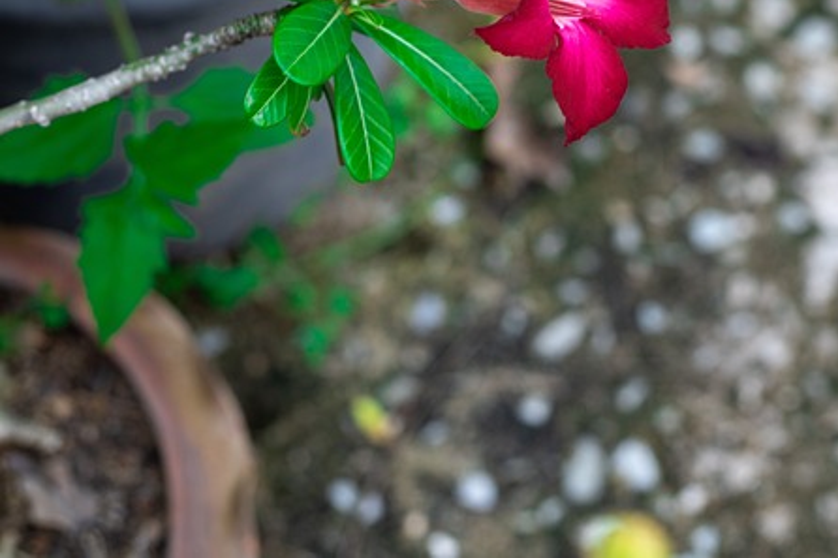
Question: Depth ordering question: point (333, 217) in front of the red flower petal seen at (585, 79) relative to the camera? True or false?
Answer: False

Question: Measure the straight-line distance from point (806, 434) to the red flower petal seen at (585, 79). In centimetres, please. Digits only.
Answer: 42.9

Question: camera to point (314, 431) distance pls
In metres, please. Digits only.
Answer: 0.842

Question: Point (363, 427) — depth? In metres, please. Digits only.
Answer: 0.845

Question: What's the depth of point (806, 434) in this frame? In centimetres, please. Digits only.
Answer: 87.4

